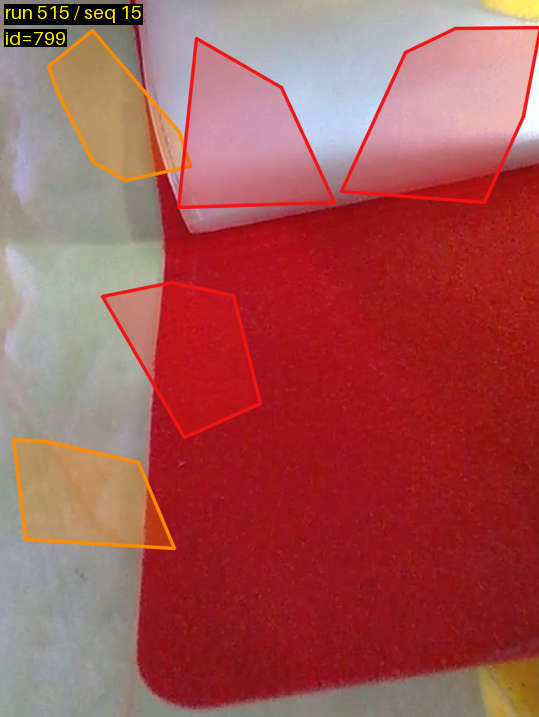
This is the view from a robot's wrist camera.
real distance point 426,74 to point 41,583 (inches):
4
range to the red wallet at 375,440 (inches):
4
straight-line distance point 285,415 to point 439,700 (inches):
2
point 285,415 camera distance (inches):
4
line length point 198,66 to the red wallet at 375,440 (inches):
3
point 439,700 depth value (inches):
4
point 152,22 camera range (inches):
4
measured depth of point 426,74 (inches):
4
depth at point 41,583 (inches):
4
